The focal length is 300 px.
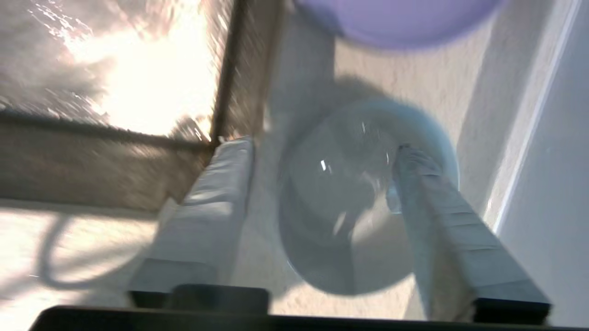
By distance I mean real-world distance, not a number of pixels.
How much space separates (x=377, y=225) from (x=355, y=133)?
7.6cm

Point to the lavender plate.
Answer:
[395, 18]

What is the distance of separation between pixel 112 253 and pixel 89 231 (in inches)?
0.74

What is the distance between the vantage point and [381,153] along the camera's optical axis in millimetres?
226

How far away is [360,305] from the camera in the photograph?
0.828 ft

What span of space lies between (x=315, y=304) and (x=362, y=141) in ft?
0.44

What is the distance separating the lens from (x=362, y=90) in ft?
0.71

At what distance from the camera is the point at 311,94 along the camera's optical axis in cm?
21.0

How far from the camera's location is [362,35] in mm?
183

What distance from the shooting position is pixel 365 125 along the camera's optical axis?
0.22 m

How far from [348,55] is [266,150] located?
3.47 inches

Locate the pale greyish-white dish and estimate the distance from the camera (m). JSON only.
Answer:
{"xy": [340, 216], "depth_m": 0.231}

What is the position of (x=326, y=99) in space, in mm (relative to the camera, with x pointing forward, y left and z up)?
(213, -21, 48)

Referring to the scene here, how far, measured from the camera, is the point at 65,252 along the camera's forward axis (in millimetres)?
180

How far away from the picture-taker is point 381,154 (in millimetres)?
226

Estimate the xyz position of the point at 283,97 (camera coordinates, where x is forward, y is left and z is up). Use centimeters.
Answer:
(20.6, 0.9, 4.8)
